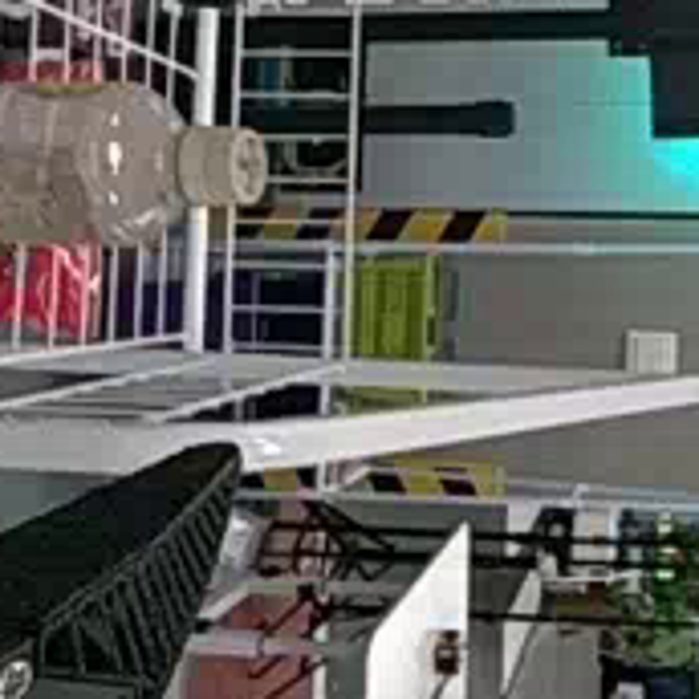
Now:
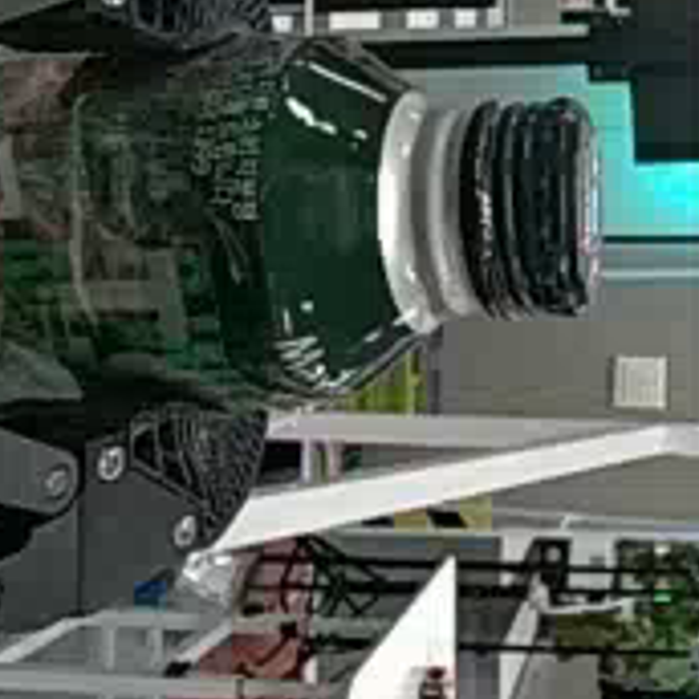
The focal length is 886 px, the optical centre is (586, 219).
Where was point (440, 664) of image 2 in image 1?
[454, 627]
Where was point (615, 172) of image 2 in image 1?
[633, 147]
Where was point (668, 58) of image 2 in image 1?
[685, 34]
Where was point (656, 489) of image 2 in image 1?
[668, 459]
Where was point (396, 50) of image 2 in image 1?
[410, 22]
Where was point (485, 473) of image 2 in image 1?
[539, 409]
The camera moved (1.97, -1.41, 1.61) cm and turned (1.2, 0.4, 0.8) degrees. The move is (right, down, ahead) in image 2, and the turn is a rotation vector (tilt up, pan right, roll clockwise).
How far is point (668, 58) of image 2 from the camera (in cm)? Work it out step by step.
In image 1: (685, 34)
Lens distortion: small
Corrected for the turn = (685, 34) rotated by (-1.2, -0.4, -0.8) degrees = (676, 52)
Shift in x = 676 − 668 = 8 px, too small to triangulate
Depth by eye ≈ 143.4 cm
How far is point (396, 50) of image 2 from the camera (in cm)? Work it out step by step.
In image 1: (410, 22)
Lens distortion: small
Corrected for the turn = (410, 22) rotated by (-1.2, -0.4, -0.8) degrees = (402, 44)
Shift in x = 402 − 396 = 6 px, too small to triangulate
Depth by eye ≈ 148.7 cm
